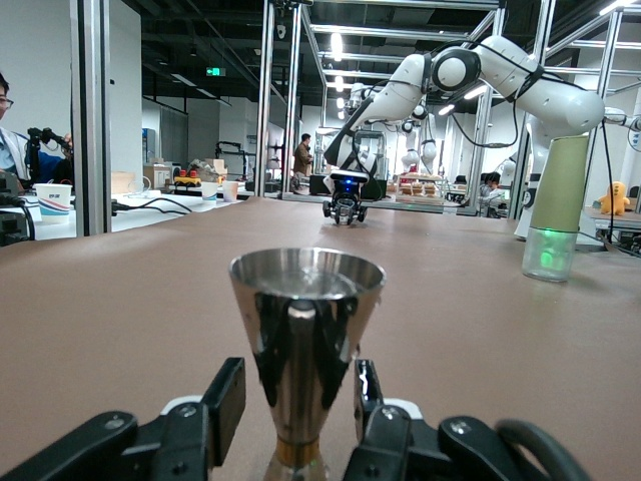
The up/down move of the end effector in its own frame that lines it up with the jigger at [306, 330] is 4 centimetres up.
